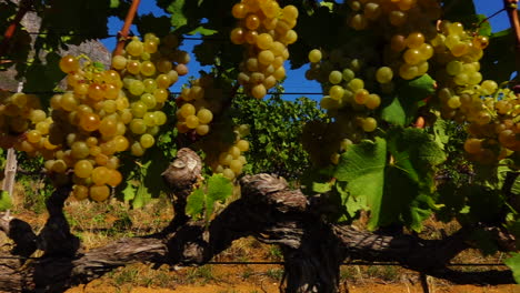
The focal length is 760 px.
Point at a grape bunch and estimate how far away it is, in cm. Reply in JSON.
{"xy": [89, 129], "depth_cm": 79.6}
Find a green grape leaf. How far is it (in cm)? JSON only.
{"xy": [392, 177], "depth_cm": 85.0}
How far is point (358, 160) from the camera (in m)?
0.824
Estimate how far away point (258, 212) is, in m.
1.074
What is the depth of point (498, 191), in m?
0.977
